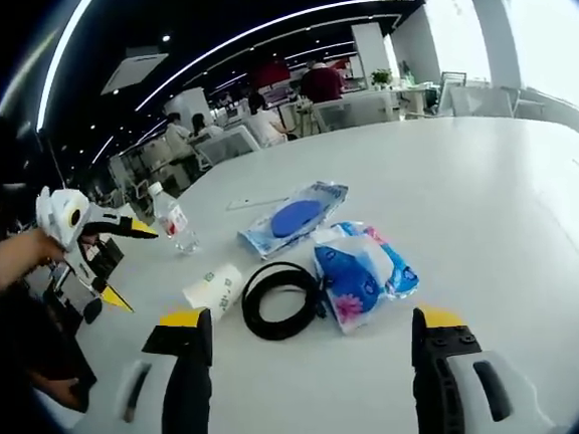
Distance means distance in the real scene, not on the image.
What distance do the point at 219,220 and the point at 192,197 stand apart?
38.9 centimetres

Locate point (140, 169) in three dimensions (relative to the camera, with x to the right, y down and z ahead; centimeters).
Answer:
(-300.9, -94.4, 341.8)

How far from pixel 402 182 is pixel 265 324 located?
394 millimetres

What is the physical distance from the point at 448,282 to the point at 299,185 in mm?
442

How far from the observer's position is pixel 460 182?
1.125ft

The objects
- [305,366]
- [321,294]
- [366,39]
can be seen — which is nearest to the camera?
[305,366]

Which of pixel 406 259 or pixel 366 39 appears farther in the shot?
pixel 366 39

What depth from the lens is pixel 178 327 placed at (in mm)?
80

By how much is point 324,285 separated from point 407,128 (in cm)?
77.6

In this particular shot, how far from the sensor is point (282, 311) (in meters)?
0.268

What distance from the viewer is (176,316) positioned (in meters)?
0.087

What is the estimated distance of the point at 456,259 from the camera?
0.222 metres

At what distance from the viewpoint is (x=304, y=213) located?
428 millimetres

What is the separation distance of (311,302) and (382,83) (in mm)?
3304

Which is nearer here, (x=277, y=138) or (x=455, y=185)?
(x=455, y=185)

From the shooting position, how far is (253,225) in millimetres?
451

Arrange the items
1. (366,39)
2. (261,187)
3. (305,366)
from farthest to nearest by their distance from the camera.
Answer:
1. (366,39)
2. (261,187)
3. (305,366)

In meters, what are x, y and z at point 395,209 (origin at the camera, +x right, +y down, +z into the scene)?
(0.194, -0.014, 0.357)

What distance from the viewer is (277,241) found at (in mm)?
382

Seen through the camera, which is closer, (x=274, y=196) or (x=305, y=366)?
(x=305, y=366)

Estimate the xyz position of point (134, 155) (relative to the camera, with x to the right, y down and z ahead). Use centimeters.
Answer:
(-318.5, -124.1, 334.5)

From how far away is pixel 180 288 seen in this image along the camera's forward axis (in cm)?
37.8

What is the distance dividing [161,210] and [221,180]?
20.27 inches
